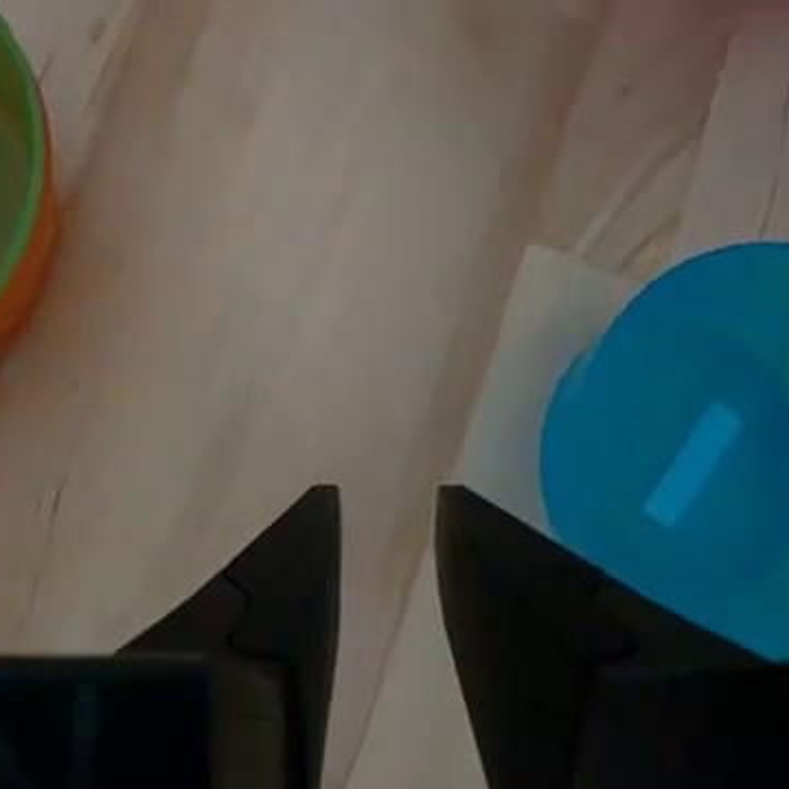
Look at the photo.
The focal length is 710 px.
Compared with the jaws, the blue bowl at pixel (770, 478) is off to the right.
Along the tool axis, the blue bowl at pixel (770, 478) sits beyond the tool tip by 11 cm.
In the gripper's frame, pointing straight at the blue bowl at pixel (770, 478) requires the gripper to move down.
